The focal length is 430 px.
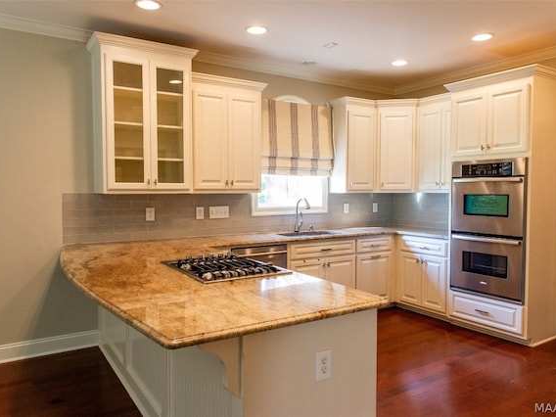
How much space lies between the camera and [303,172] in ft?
15.6

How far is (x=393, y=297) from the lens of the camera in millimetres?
4879

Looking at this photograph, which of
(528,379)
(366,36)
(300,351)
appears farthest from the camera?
(366,36)

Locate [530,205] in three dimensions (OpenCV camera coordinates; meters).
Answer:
(2.15, -0.03, 3.59)

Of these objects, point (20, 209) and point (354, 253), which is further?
point (354, 253)

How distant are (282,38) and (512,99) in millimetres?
2073

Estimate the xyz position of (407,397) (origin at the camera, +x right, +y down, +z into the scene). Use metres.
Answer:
(0.85, 1.25, 2.79)

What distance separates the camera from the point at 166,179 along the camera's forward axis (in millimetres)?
3628

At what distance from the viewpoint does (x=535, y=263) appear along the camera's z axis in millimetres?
3672

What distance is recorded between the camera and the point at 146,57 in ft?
11.4

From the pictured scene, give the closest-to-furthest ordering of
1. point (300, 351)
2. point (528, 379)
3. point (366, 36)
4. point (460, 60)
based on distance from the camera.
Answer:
point (300, 351)
point (528, 379)
point (366, 36)
point (460, 60)

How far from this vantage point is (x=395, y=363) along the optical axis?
131 inches

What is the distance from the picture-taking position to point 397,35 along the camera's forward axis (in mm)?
3618

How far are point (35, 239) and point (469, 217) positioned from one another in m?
3.80

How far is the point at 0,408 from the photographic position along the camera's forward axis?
2.71 meters

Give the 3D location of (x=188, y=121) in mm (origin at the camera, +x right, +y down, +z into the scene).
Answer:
(-768, -743, 3671)

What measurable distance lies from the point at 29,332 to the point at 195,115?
7.38 feet

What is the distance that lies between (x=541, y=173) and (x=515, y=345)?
152cm

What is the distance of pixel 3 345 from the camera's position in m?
3.41

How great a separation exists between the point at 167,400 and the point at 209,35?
2865 mm

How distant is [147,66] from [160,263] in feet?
5.71

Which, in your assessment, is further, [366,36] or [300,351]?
[366,36]

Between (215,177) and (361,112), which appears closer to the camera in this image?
(215,177)
